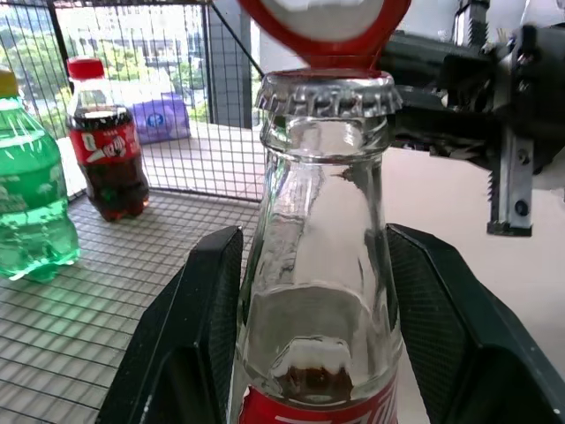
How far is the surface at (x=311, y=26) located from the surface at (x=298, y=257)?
Approximately 2.0 inches
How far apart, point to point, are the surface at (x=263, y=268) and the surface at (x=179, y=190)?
Approximately 13.8 inches
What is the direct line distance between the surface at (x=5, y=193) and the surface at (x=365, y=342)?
Approximately 10.1 inches
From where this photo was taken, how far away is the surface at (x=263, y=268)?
Approximately 3.4 inches
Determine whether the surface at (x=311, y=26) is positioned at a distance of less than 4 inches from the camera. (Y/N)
Y
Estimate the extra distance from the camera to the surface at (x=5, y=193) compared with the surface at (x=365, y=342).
Approximately 5.8 inches
